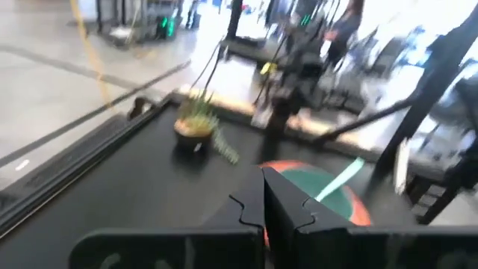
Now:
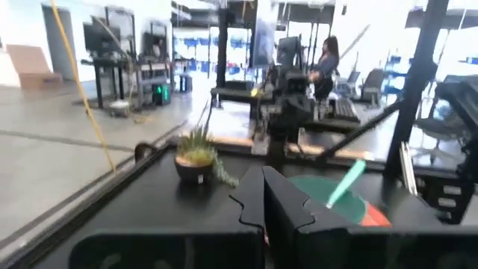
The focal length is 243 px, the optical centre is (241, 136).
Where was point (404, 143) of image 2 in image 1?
[406, 139]
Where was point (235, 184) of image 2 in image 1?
[233, 159]
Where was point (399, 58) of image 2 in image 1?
[423, 30]
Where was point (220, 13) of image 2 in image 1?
out of view
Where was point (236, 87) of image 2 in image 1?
[246, 43]
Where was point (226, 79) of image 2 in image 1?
[237, 34]
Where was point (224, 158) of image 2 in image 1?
[223, 123]
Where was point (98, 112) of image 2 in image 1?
[97, 38]
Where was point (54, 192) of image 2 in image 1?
[50, 118]
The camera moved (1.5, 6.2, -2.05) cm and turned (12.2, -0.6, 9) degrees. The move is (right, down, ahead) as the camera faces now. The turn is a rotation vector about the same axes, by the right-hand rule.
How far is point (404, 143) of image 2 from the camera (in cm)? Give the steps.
Match in image 1: (406, 139)
Lens distortion: small
With the camera's turn undone = (406, 139) rotated by (-12.2, 0.6, -9) degrees = (415, 165)
Parallax in y = 165 - 143 = 22 px
Pixels from centre = 165 - 136 = 29 px
Depth = (focal length × move down - pixels from centre × move ahead) / parallax = (243 × 6.2 - 29 × (-2.05)) / 22 = (1506.6 - (-59.45)) / 22 = 1566.05 / 22 = 71.2 cm
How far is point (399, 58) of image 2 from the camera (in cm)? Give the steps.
Match in image 1: (423, 30)
Lens distortion: small
With the camera's turn undone = (423, 30) rotated by (-12.2, 0.6, -9) degrees = (399, 62)
Parallax in y = 62 - 58 = 4 px, too small to triangulate
Estimated depth ≈ 419.3 cm
